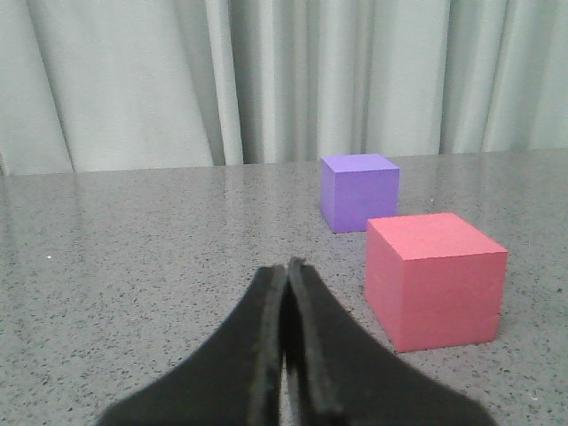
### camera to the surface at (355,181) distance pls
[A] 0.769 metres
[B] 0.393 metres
B

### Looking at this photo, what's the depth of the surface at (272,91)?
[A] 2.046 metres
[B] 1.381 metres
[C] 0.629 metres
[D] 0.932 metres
C

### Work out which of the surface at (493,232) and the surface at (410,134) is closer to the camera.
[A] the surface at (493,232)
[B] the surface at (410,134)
A

